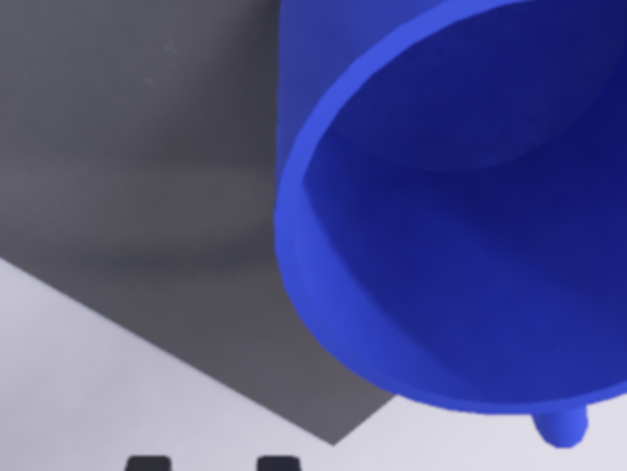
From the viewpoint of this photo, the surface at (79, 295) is 24.3 centimetres away.
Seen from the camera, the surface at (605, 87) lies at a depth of 20.4 centimetres.
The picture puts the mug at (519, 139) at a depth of 21.3 centimetres.
